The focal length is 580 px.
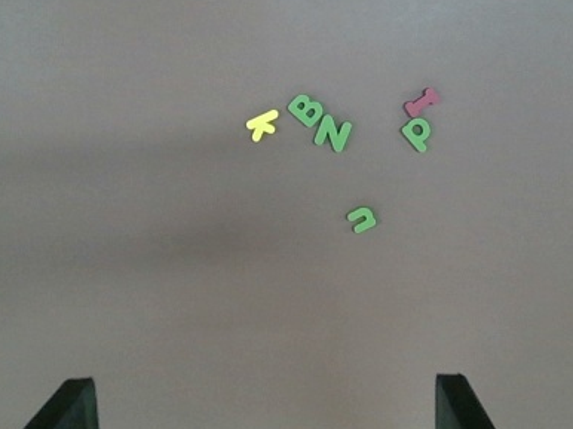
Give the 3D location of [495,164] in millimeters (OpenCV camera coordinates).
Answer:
(210, -51, 568)

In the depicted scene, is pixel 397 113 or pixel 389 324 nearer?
pixel 397 113

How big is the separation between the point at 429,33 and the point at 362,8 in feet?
0.23

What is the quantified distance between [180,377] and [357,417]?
20.3 cm

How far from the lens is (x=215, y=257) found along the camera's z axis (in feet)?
2.01

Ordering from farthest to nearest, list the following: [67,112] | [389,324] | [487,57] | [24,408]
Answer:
[24,408], [389,324], [67,112], [487,57]

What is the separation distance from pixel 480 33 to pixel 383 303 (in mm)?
293

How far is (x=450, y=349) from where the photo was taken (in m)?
0.63

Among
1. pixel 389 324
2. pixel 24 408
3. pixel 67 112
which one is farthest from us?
pixel 24 408

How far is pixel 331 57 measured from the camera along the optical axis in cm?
54.7

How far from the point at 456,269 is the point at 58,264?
16.61 inches

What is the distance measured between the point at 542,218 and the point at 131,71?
441 mm

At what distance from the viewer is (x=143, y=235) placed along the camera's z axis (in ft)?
2.00

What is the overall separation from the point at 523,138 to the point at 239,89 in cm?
28.6

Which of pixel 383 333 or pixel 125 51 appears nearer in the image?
pixel 125 51

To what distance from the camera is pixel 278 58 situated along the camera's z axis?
55.0cm

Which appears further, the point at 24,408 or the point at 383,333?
the point at 24,408

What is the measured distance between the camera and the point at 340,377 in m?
0.65

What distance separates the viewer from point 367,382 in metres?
0.65

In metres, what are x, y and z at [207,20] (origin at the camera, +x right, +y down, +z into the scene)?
(-0.076, -0.187, 0.543)

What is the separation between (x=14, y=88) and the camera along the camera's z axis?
22.52 inches

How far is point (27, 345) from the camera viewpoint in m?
0.65

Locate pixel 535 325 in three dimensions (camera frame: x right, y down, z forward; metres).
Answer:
(0.268, 0.120, 0.616)
